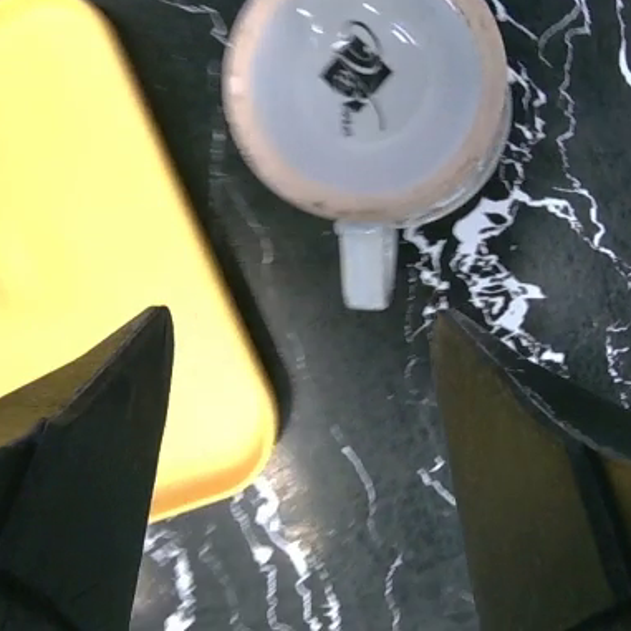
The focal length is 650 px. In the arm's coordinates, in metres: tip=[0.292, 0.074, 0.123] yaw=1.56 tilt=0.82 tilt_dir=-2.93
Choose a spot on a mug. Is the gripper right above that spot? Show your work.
Mug: at (366, 75)
Where the gripper would land: (347, 287)
Gap right in the picture ≈ 0.013 m
Gap up in the picture ≈ 0.058 m
Picture right, in the arm's axes = (cos(yaw), sin(yaw)) = (cos(1.56), sin(1.56)) = (0.011, 1.000)
Picture up, in the arm's axes = (-sin(yaw), cos(yaw)) = (-1.000, 0.011)
Move = gap right · picture right + gap up · picture up = 0.013 · (0.011, 1.000) + 0.058 · (-1.000, 0.011) = (-0.058, 0.014) m
Goal = tip + move = (0.292, 0.074) + (-0.058, 0.014) = (0.234, 0.088) m
Distance to move = √((-0.058)² + 0.014²) = 0.060 m
Lined up (within 0.02 m)? 0.060 ≥ 0.02, so no
